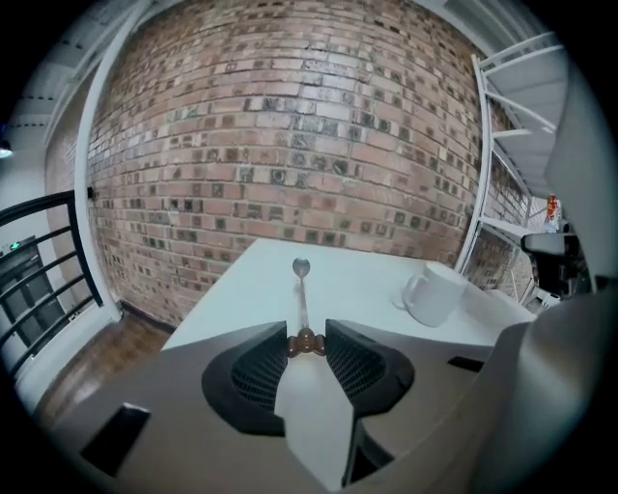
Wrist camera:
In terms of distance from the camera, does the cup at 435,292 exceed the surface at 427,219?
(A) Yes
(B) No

(B)

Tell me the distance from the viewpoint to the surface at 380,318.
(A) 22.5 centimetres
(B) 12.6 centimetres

(A)

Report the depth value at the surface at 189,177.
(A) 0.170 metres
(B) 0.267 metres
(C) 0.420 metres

(C)

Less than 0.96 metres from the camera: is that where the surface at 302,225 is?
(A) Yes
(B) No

(A)

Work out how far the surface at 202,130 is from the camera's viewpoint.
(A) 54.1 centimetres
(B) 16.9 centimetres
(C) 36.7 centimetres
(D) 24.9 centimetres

(C)

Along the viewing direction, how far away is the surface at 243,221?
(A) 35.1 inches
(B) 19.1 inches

(B)

